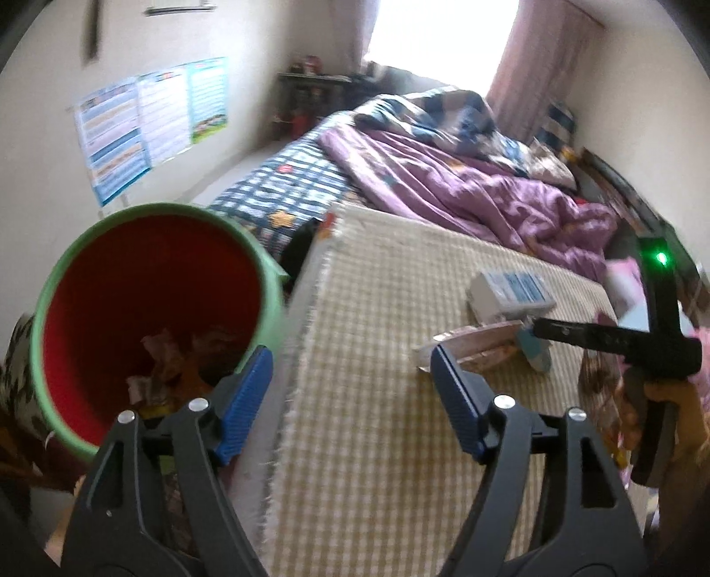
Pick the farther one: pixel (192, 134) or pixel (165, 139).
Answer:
pixel (192, 134)
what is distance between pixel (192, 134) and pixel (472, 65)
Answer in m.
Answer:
2.52 m
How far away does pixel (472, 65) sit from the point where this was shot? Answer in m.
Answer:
1.85 m
